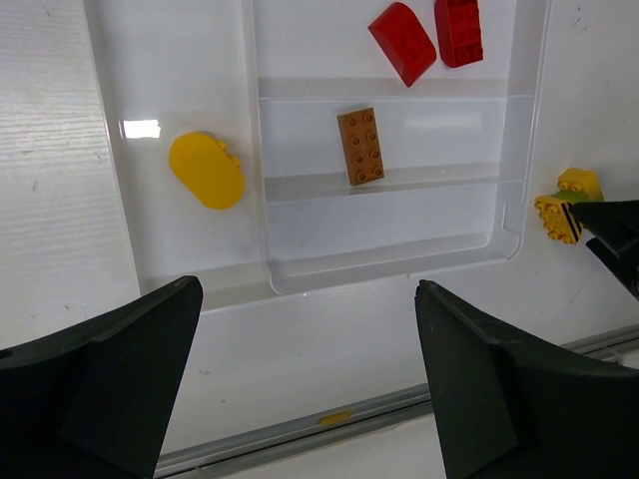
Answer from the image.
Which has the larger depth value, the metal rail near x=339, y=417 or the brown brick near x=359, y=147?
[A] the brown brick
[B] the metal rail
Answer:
B
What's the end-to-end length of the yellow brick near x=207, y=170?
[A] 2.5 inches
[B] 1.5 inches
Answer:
A
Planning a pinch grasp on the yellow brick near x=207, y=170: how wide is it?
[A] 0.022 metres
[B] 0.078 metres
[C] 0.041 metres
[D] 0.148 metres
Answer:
C
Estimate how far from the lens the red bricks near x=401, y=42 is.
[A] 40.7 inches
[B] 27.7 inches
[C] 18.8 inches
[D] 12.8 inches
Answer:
D
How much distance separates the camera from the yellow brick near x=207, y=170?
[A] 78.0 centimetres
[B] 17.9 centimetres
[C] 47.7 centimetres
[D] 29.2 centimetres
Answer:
D
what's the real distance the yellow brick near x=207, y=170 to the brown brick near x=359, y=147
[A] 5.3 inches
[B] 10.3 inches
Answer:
A
